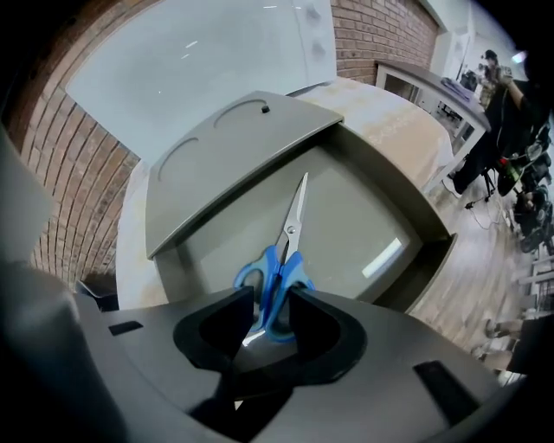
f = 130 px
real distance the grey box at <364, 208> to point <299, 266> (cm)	8
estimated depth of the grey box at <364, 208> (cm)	11
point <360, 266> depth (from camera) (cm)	10
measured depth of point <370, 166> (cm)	10
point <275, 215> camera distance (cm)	12
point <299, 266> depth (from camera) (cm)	11
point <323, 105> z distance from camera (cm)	19
